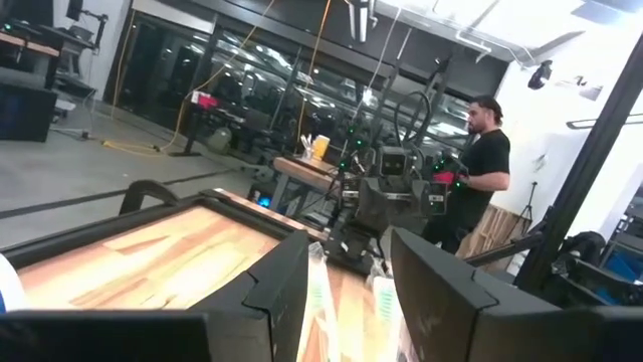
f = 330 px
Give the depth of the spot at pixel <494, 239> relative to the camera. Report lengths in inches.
185.0 in
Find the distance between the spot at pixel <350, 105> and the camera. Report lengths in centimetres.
469.5 cm
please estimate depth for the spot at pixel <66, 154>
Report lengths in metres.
2.975 m
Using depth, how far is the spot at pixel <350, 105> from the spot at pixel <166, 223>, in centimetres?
433.6 cm
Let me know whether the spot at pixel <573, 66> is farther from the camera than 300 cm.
Yep
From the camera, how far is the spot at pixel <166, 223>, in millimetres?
585 mm
